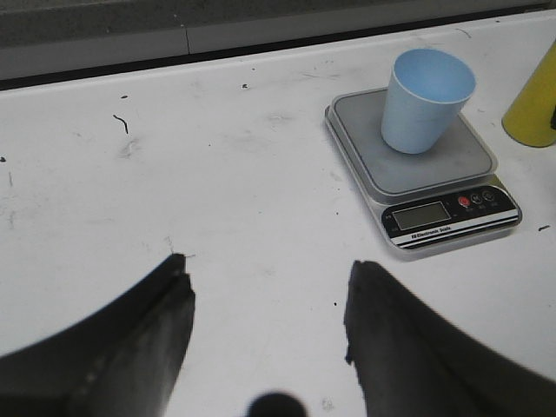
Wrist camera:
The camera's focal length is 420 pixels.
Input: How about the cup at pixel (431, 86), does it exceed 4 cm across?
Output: Yes
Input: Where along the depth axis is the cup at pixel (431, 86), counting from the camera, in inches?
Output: 17 in
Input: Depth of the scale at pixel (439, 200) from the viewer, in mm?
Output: 428 mm
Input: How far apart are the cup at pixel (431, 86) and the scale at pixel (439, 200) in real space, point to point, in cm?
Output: 11 cm
